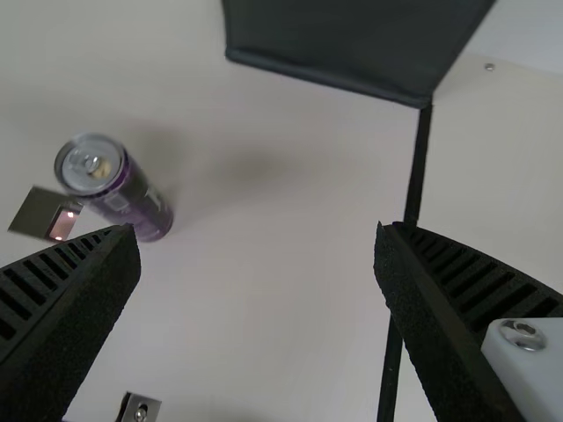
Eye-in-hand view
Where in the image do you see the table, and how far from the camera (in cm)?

(264,299), 38.7 cm

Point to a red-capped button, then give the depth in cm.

No red-capped button in view.

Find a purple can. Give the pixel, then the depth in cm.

(137,204), 30.8 cm

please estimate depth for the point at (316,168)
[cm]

44.4

